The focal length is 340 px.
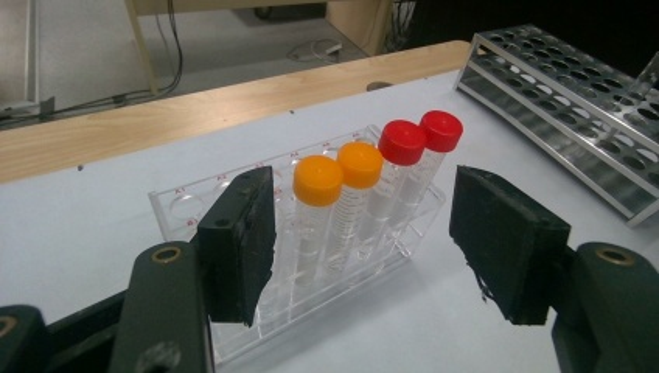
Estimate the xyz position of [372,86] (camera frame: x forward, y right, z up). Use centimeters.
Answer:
(46.0, 5.9, 13.7)

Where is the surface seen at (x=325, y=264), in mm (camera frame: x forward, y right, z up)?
(193, -2, -45)

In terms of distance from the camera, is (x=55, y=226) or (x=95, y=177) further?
(x=95, y=177)

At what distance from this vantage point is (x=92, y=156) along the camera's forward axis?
12.55 inches

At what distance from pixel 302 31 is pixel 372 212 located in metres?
2.131

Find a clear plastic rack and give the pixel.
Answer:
(187,204)

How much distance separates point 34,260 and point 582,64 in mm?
523

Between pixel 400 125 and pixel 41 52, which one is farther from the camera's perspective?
pixel 41 52

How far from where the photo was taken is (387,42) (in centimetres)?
183.5

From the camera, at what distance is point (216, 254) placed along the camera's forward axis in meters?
0.072

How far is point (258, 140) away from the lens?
0.329 metres

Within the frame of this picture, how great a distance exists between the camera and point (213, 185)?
195 mm

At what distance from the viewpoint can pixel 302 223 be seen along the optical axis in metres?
0.156

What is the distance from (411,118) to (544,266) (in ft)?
1.093

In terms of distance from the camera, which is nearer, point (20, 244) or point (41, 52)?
point (20, 244)

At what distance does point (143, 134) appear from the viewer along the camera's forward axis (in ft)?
1.136

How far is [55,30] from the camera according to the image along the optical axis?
1.751 metres

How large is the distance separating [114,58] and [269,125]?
1721 mm
